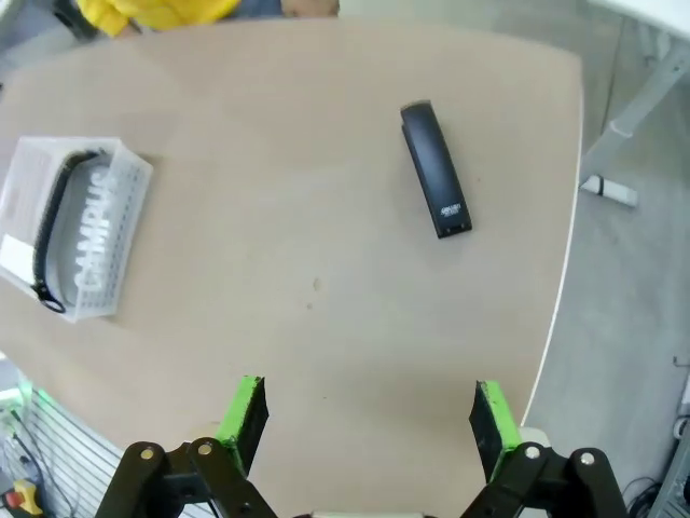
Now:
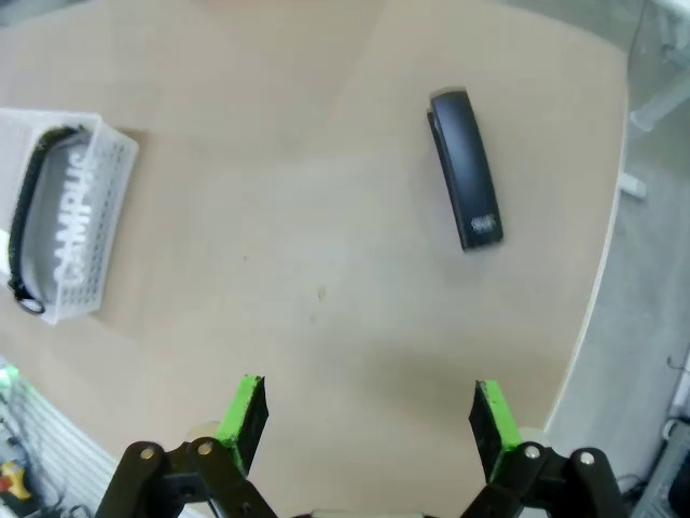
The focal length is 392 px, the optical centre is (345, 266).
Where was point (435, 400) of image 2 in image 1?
[422, 379]
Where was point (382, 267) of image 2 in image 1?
[368, 260]
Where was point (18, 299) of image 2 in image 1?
[41, 300]
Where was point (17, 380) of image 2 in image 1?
[31, 398]
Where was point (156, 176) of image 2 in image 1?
[169, 193]
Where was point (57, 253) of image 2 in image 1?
[78, 261]
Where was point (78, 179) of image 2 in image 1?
[98, 196]
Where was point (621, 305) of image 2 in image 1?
[620, 312]
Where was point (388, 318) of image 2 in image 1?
[376, 305]
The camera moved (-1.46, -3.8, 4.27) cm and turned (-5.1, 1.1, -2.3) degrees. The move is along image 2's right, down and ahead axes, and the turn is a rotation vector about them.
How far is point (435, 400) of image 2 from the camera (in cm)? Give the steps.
In image 1: (422, 379)
Lens distortion: too large to triangulate
Depth by eye ≈ 30.9 cm
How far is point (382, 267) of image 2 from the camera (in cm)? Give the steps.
In image 1: (368, 260)
Lens distortion: small
Without the rotation = (368, 260) rotated by (5.1, -1.1, 2.3) degrees = (361, 226)
Shift in y = 226 - 267 = -41 px
Pixels from centre = 226 - 266 = -40 px
Depth = (focal length · move down - pixels from centre · move ahead) / shift = (392 · (-3.8) - (-40) · 4.27) / (-41) = (-1489.6 - (-170.8)) / (-41) = -1318.8 / (-41) = 32.2 cm
